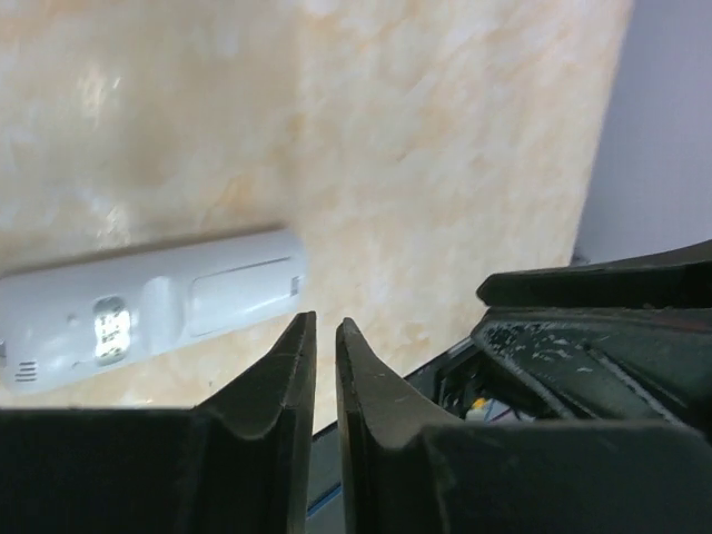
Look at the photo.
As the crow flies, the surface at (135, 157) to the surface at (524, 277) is 16 cm.
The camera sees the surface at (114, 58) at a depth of 17 cm.
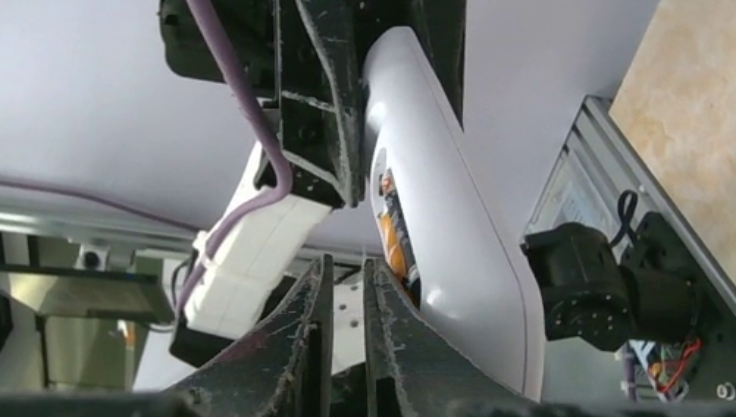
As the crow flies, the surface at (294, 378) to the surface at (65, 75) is 74 cm.
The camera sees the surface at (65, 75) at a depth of 72 cm.
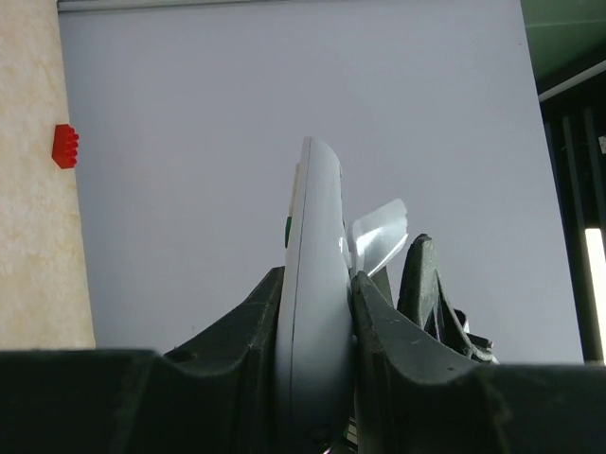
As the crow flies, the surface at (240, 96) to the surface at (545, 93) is 201 cm.
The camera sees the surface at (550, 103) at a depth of 218 cm.
